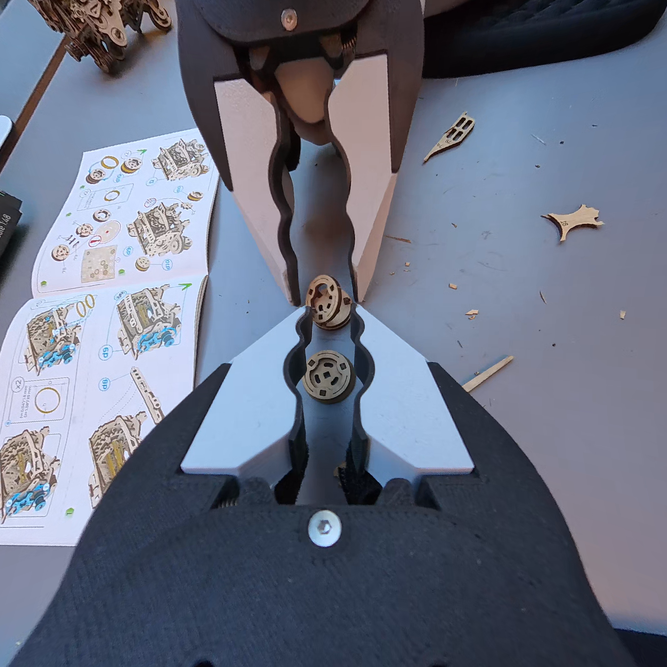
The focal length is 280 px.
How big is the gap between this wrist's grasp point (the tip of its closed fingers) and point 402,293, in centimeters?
4.3

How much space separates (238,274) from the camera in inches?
7.38

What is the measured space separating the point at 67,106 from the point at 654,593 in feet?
1.824

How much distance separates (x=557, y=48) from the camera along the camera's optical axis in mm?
193

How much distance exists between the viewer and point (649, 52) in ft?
0.618

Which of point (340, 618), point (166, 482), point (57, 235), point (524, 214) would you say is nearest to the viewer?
point (340, 618)

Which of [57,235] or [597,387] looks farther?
[57,235]

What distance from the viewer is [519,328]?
0.145 metres

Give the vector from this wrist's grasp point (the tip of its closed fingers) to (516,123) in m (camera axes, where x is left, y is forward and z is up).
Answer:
(-0.124, 0.036, 0.127)

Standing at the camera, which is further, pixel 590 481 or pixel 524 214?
pixel 524 214

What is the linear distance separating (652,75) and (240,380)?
313 millimetres

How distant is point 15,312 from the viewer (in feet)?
0.683

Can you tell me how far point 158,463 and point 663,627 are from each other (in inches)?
7.13

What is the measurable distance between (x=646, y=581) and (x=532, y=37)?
0.308 m

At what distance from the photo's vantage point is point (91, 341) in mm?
182

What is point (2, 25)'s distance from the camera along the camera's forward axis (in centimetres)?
39.9

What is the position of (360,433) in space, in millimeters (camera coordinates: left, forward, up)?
(-7, 72, -26)

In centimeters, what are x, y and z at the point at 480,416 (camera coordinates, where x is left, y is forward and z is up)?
(-4.0, 7.6, -2.3)

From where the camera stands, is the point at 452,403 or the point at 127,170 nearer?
the point at 452,403

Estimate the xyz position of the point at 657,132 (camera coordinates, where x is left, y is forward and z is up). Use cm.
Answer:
(-19.5, 16.8, 12.1)

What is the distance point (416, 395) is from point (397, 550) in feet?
0.136

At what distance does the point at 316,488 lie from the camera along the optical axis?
13.6 centimetres

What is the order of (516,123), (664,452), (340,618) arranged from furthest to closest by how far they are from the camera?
(516,123), (664,452), (340,618)

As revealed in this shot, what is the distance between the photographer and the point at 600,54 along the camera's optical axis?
0.195 m

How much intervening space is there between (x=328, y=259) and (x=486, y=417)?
132 mm

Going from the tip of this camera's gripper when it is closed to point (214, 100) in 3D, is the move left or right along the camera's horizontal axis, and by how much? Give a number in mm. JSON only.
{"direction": "left", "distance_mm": 50}

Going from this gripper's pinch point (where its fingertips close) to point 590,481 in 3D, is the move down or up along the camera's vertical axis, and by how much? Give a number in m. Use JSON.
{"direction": "down", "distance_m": 0.077}
